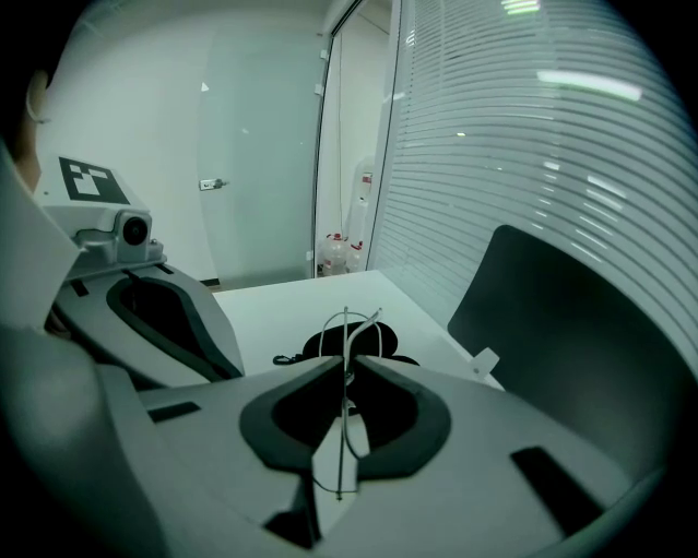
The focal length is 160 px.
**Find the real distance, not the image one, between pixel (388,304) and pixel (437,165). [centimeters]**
Around 34.0 cm

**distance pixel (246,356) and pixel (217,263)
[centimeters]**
Around 129.4 cm

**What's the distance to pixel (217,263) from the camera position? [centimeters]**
Around 113.6 cm

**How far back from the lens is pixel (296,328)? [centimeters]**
Around 30.5 cm

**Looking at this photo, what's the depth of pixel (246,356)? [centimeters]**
Around 23.7 cm

